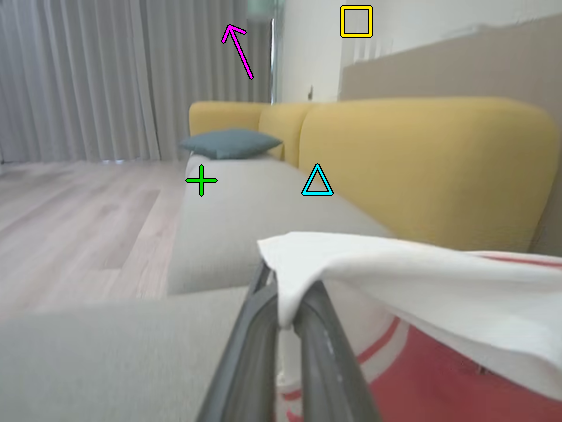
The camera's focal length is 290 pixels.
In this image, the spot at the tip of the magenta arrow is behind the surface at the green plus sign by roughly 214 centimetres.
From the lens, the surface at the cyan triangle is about 140 centimetres away.
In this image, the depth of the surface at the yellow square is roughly 172 centimetres.
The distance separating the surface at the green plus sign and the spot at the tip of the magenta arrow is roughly 292 centimetres.
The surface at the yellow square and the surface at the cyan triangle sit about 106 centimetres from each other.
